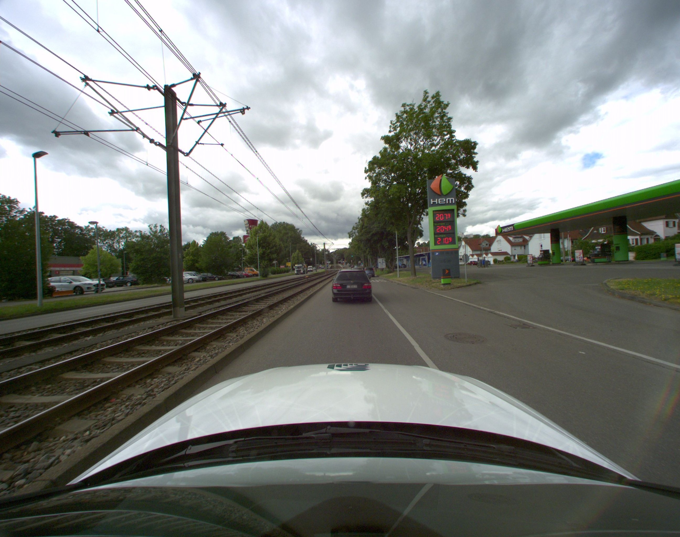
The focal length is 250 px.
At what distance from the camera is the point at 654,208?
68.5 feet

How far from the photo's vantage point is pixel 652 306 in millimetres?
7290

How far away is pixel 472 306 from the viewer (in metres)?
9.36

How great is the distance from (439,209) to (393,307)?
12.1m

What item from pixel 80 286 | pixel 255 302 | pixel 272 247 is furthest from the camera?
pixel 272 247

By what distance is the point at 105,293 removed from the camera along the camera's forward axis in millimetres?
22465

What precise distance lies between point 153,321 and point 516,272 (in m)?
24.4

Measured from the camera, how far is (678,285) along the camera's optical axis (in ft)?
27.5

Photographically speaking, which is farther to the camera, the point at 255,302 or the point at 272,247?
the point at 272,247

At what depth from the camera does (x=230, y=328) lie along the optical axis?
6239 millimetres

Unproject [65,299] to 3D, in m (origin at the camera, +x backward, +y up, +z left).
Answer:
(-17.60, -2.20, 19.28)

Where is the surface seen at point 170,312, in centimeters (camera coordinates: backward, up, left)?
(-924, -163, 634)

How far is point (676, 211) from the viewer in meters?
23.0

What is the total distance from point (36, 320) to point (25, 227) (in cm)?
1400

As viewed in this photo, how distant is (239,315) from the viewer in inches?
346

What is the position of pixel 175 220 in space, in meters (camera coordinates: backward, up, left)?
(-8.23, 1.49, 5.46)

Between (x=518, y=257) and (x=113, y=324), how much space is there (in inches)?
3512

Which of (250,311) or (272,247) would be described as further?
(272,247)

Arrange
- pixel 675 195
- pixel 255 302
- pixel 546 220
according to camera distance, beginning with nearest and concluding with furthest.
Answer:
1. pixel 255 302
2. pixel 675 195
3. pixel 546 220

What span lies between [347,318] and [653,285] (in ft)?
35.5

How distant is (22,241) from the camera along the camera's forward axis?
1724 cm

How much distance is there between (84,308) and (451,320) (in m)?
19.9
